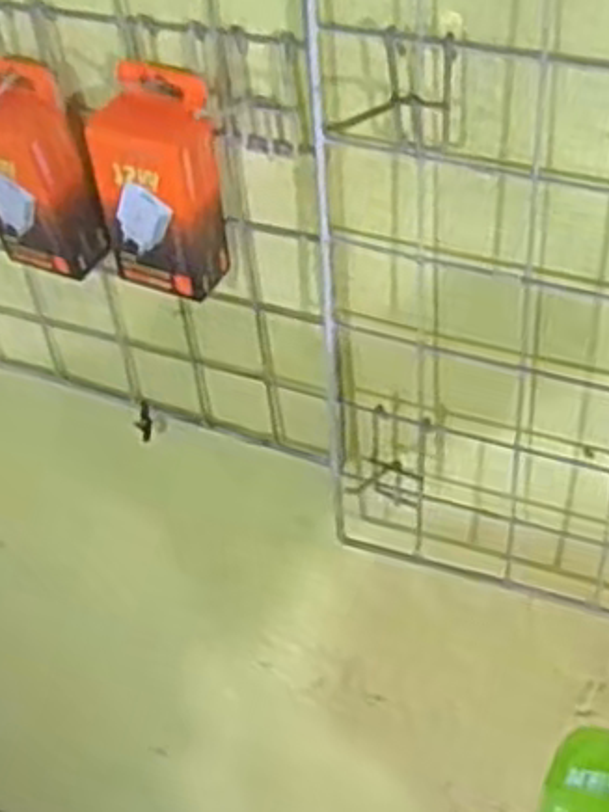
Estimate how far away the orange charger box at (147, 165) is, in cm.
63.4
